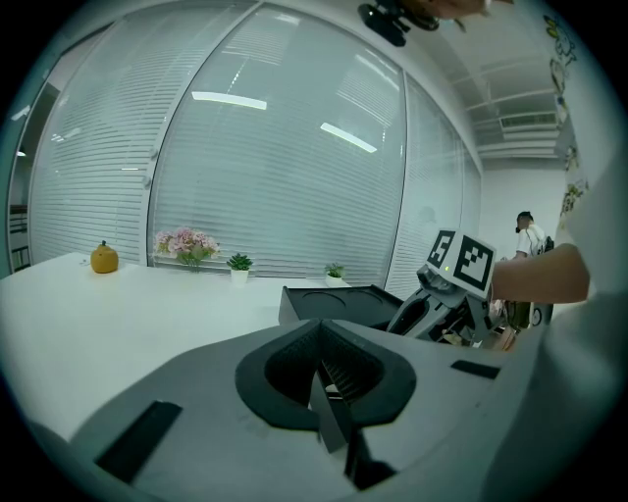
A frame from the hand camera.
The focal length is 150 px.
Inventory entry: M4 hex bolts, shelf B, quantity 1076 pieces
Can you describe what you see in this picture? A fisheye view over a white table with potted plants, pink flowers, a yellow rounded object and a black box, with a second gripper carrying black-and-white markers on the right and glass panels with blinds behind.
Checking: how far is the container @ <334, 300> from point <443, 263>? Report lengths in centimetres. About 20.5 cm.
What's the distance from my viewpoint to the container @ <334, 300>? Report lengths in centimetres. About 29.2 cm.
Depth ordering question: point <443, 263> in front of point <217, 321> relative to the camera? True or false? True.
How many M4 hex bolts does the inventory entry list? 1076 pieces
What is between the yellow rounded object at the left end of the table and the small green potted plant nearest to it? A bunch of pink flowers
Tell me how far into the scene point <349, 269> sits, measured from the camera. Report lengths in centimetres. About 65.2 cm.
